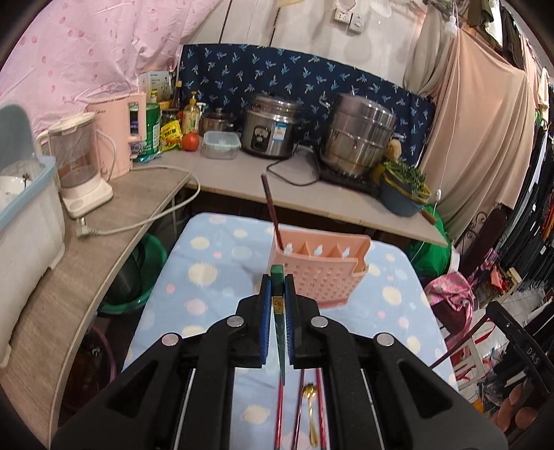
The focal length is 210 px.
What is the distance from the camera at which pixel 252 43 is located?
84.5cm

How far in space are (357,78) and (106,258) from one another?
122.5 centimetres

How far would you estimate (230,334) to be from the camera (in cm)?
6.7

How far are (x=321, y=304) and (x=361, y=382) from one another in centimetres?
38.9

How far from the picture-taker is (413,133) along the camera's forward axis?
911mm

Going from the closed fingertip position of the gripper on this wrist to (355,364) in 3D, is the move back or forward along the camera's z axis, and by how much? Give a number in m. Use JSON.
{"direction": "back", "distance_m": 0.081}

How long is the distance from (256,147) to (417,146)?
0.87m

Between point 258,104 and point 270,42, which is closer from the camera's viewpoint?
point 258,104

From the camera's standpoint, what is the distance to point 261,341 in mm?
69

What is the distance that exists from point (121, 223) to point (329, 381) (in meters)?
0.48

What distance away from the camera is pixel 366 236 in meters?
0.39

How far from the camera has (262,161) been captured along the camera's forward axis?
2.810 ft

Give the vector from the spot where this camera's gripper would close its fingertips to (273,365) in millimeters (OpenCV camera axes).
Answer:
(-8, 199, 168)

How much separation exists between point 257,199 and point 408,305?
0.53 metres

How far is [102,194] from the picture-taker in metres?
0.39

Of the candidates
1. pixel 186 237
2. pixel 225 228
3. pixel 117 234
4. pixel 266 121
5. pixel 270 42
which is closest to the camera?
pixel 117 234

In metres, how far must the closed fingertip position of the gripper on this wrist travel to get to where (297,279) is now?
0.23

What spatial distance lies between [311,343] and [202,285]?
376 millimetres

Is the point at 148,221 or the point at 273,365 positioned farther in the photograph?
the point at 148,221

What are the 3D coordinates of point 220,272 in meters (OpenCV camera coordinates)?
(-0.122, 0.101, 0.433)

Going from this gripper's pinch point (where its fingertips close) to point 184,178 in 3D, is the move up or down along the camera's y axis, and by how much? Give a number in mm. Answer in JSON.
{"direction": "up", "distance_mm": 170}

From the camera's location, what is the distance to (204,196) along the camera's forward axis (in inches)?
29.43

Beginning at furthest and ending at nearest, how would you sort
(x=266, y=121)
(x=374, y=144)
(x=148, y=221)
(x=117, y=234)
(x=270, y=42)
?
(x=270, y=42)
(x=266, y=121)
(x=374, y=144)
(x=148, y=221)
(x=117, y=234)

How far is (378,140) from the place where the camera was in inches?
28.01

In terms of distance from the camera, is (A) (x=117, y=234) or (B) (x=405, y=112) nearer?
(A) (x=117, y=234)

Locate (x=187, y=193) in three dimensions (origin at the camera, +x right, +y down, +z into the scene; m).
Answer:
(-0.342, -0.117, 0.754)

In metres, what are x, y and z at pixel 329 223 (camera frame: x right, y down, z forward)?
(0.185, -0.005, 0.742)
